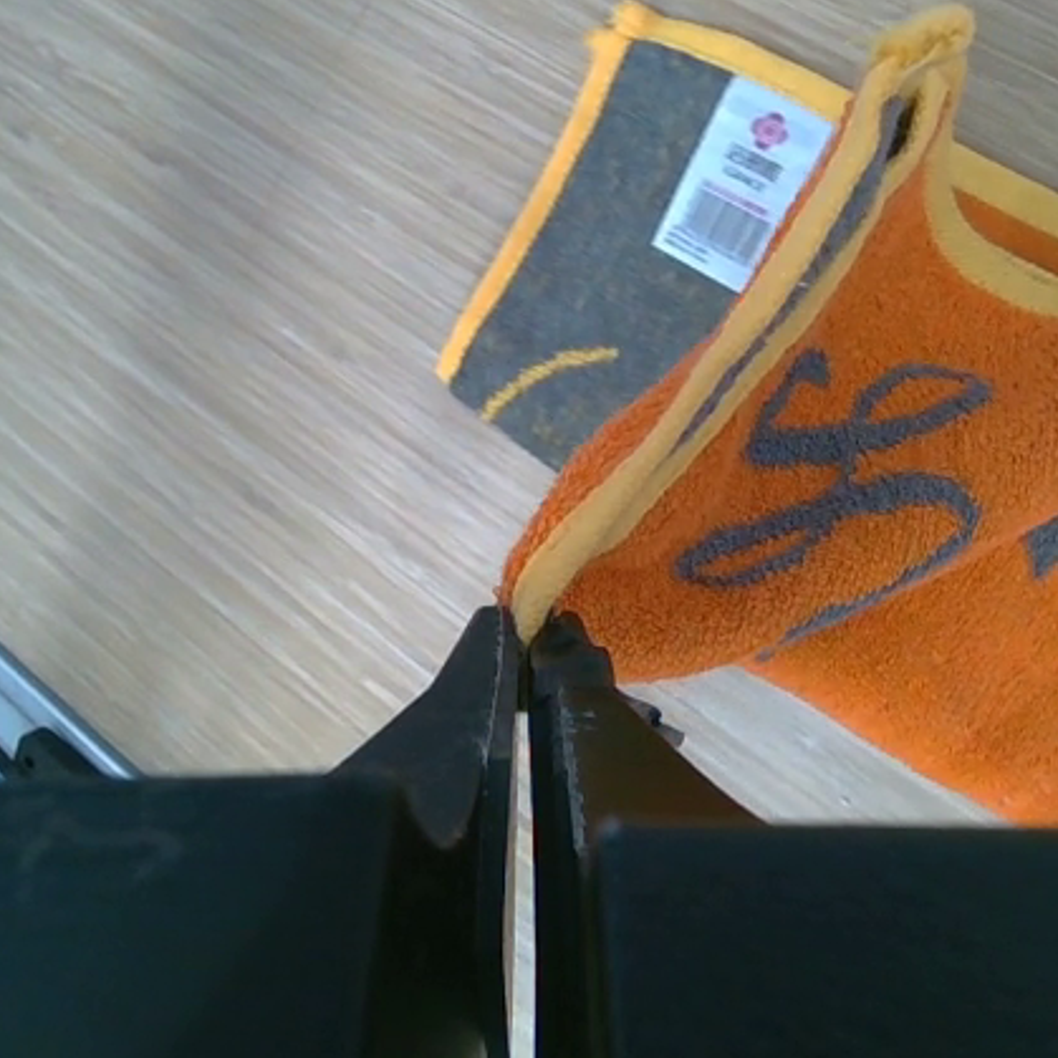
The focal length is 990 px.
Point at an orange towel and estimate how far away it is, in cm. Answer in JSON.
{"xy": [1016, 516], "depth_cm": 23.4}
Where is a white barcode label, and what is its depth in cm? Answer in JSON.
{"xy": [758, 150], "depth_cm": 25.7}
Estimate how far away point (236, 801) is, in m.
0.03
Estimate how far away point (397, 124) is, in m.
0.31
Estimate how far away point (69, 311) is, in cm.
38.8
